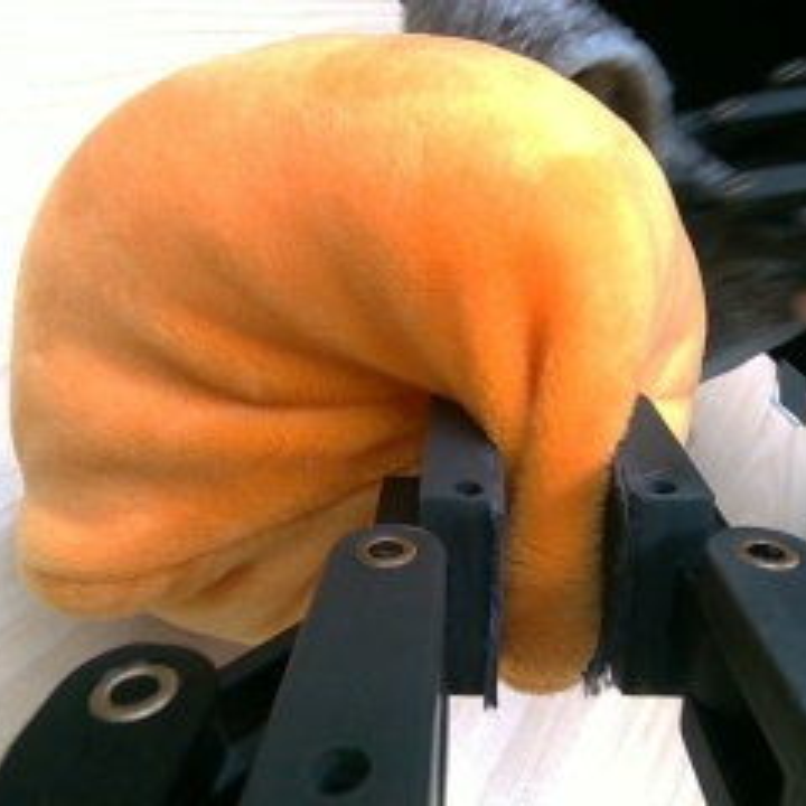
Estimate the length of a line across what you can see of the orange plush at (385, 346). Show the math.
Physical size ≈ 9.7 cm
Endpoints: (17, 285), (692, 398)
Size in pixels = √((692 − 17)² + (398 − 285)²) = 684 px
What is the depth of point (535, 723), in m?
0.189
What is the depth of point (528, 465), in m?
0.084
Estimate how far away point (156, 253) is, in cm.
8.4
